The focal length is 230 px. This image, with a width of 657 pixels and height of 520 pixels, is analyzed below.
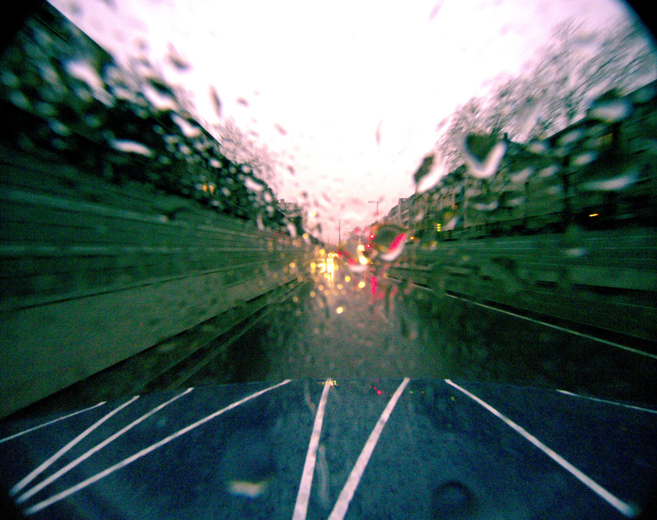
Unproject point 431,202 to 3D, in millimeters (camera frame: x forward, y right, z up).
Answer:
(65439, 28812, 17072)

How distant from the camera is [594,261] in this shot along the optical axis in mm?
12342

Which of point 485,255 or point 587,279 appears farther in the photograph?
point 485,255

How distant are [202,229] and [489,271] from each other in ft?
75.4

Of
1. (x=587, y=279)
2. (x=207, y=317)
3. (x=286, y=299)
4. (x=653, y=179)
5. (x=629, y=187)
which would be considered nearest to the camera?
(x=207, y=317)

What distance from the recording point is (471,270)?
76.1 feet

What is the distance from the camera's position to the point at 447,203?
5758 centimetres

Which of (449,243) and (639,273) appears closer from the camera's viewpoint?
(639,273)

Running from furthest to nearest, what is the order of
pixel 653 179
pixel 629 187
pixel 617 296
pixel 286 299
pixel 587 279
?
pixel 629 187, pixel 653 179, pixel 587 279, pixel 617 296, pixel 286 299

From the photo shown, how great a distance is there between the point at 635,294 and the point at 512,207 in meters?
39.4

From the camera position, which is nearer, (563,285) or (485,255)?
(563,285)

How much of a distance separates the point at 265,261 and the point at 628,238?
667 inches

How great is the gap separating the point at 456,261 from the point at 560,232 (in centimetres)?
1228

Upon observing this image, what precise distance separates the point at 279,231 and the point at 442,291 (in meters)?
8.42

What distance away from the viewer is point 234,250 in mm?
6812

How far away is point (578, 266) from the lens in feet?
43.0

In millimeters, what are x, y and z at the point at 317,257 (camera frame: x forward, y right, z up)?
(40756, -2232, 951)

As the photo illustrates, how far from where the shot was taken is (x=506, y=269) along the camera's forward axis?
18534 mm

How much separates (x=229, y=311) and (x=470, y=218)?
53.4 meters

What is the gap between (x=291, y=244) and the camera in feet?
52.8

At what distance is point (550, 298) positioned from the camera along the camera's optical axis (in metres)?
14.6

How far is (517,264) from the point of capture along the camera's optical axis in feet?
57.0

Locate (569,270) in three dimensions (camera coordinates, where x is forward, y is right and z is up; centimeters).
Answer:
(1364, 1416, -44)
